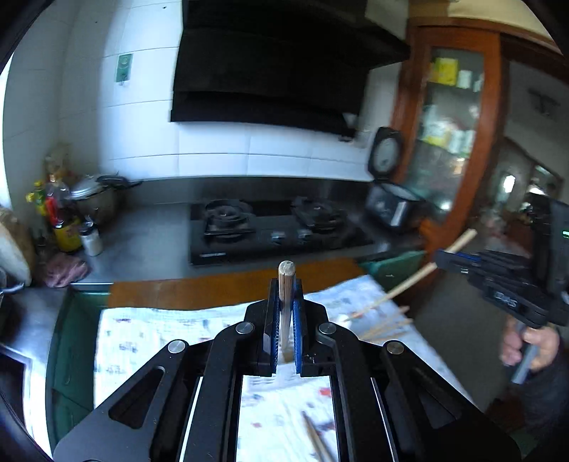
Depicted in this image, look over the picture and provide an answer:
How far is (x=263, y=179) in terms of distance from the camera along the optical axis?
1047 mm

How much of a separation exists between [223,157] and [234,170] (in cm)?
8.8

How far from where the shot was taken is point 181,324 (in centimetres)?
42.3

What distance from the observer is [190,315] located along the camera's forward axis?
0.45 m

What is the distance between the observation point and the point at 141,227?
72.3 cm

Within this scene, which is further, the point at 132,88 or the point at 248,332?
the point at 132,88

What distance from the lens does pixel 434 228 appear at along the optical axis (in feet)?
3.22

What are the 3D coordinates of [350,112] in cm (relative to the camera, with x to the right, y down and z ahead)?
(31.4, -57.9, 94.6)

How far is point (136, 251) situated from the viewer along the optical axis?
61.1 centimetres

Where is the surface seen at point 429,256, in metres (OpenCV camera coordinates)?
(0.776, 0.144, 1.011)

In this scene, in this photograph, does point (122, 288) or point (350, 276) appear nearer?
point (122, 288)

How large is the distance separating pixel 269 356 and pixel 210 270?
1.954ft

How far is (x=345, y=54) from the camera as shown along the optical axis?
0.72m

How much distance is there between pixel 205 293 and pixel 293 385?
316 mm

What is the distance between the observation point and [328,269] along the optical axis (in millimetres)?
690

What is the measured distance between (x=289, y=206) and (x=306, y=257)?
0.39 meters

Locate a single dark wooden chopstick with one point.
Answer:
(285, 284)

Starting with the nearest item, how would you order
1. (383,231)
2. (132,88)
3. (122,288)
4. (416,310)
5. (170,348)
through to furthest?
(170,348) → (122,288) → (132,88) → (383,231) → (416,310)
